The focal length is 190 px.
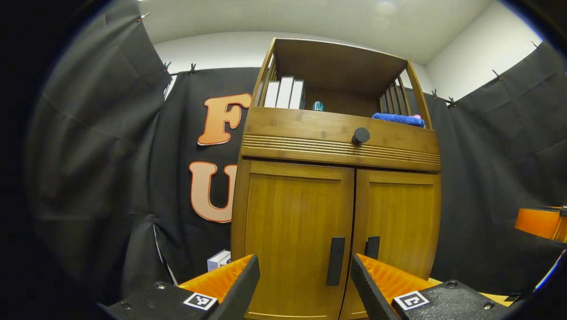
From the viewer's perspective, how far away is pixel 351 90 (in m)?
0.847

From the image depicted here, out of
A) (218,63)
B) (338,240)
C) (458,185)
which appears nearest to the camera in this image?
(338,240)

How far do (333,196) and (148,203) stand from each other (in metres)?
0.848

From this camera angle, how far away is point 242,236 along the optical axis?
0.389 metres

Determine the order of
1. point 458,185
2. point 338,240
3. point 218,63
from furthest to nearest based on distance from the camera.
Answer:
point 218,63
point 458,185
point 338,240

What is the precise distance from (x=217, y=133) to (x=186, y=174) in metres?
0.273

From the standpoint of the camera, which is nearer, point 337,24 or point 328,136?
point 328,136

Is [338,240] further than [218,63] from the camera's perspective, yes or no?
No

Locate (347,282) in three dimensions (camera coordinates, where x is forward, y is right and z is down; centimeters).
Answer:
(35.6, 15.0, 34.7)

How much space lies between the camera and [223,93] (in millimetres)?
918

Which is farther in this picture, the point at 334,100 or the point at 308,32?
the point at 308,32

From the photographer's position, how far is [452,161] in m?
0.866

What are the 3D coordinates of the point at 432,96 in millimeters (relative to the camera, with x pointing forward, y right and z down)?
(927, 1007, -521)

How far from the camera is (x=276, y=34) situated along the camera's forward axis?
5.509ft

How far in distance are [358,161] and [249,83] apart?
2.565 feet

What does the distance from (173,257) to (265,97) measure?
970 mm

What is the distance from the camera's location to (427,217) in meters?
0.380

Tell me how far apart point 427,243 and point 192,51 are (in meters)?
2.522

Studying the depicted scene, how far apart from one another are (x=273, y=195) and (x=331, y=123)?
0.242m

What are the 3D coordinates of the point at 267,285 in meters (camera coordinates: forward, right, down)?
(0.363, -0.050, 0.345)

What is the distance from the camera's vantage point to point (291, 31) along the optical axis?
175.8cm

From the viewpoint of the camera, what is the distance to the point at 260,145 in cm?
43.6

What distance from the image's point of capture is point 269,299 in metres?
0.355
